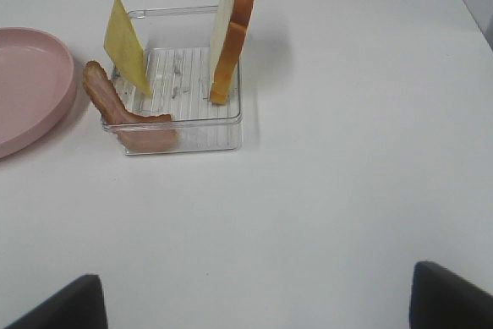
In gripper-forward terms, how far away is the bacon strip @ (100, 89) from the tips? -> 11.8in
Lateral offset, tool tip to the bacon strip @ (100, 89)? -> left by 5.2in
